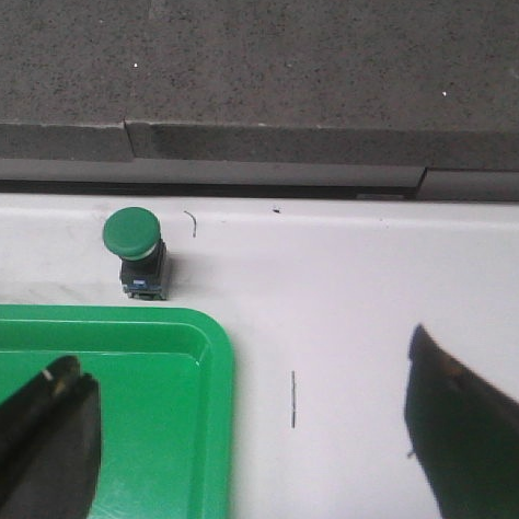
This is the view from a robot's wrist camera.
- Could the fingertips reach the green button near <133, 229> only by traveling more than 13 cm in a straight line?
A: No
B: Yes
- B
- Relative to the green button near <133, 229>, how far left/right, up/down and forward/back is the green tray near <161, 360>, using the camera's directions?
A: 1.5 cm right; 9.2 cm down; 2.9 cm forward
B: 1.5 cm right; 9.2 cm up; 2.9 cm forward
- A
